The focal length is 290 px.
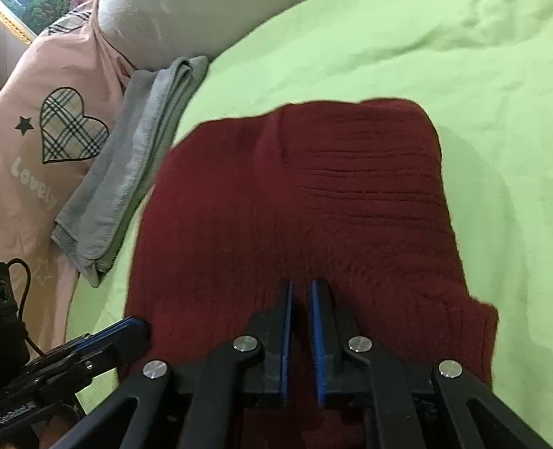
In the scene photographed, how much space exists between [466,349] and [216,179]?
171 mm

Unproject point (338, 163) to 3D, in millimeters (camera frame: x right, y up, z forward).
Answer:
(32, 31, 147)

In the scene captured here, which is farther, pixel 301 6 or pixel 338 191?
pixel 301 6

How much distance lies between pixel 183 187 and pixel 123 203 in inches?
12.19

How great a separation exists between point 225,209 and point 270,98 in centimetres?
20.3

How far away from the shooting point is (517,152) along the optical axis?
4.82 inches

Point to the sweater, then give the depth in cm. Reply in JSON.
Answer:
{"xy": [304, 194], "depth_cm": 14.8}

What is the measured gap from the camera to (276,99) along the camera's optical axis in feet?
1.004

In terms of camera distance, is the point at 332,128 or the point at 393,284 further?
the point at 332,128

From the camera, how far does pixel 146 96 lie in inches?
22.11

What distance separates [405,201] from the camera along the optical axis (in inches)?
4.58

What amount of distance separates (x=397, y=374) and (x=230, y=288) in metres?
0.091

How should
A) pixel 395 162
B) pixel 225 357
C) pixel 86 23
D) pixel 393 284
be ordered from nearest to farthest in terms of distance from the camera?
pixel 225 357
pixel 393 284
pixel 395 162
pixel 86 23

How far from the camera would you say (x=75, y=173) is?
21.82 inches

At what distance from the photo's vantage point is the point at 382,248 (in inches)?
4.41

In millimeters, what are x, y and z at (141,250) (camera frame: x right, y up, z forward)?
(-91, -18, 182)

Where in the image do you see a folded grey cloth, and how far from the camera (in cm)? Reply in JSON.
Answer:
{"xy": [137, 165], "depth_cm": 46.4}

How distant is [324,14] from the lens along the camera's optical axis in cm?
31.6

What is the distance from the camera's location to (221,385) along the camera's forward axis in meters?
0.064
